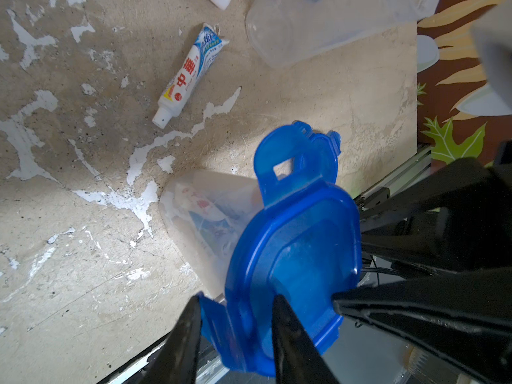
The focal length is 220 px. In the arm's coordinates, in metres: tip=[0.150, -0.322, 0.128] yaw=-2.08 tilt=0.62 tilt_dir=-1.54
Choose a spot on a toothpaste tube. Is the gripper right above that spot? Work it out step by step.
Toothpaste tube: at (189, 76)
Going straight down, the gripper lands at: (237, 309)
Offset right in the image ≈ 0.025 m (measured parallel to the ground, though from here the point appears left of the landing spot)
Offset up in the image ≈ 0.117 m
Image right, in the arm's axes = (cos(yaw), sin(yaw)) = (cos(-2.08), sin(-2.08)) = (-0.487, -0.873)
Image up, in the arm's axes = (-sin(yaw), cos(yaw)) = (0.873, -0.487)
Move = offset right × image right + offset up × image up = 0.025 × (-0.487, -0.873) + 0.117 × (0.873, -0.487) = (0.090, -0.079) m
Target = tip + move = (0.150, -0.322) + (0.090, -0.079) = (0.240, -0.401) m
Length of the move = √(0.090² + (-0.079)²) = 0.120 m
Lined up (within 0.02 m)? 0.120 ≥ 0.02, so no
